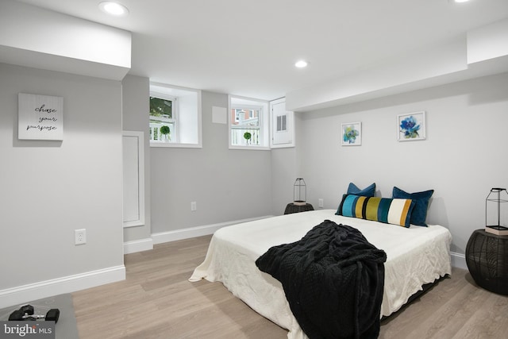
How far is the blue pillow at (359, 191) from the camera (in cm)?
358.2
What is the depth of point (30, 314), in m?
1.951
